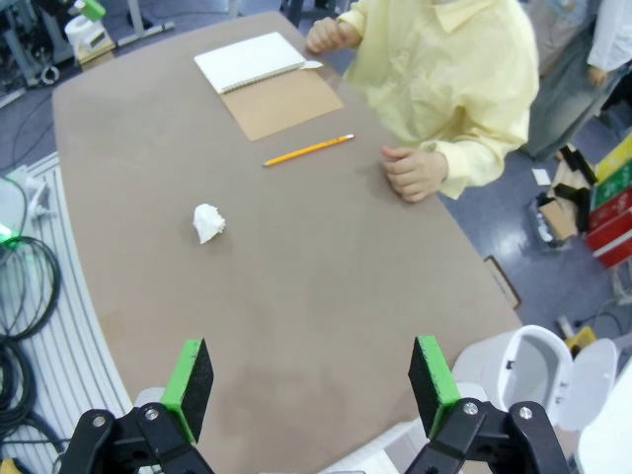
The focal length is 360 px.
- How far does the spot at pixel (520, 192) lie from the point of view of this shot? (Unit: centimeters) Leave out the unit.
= 185.9
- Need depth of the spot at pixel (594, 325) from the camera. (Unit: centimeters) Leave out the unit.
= 158.1
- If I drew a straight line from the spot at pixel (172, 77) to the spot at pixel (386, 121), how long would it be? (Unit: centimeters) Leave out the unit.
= 47.6
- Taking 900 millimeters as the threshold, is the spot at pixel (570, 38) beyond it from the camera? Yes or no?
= Yes.
